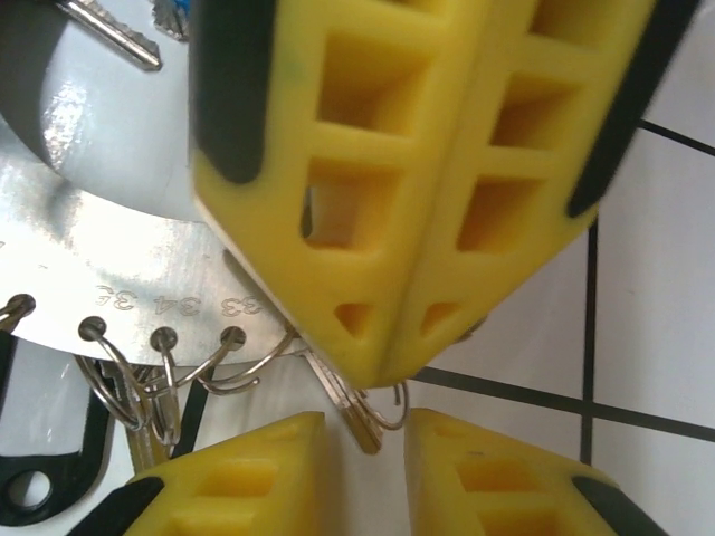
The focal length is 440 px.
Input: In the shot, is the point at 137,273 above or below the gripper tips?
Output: above
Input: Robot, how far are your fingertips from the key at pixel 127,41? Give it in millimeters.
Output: 110
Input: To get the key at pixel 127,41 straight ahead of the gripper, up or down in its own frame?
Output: up
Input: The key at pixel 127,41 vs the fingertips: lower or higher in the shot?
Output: higher
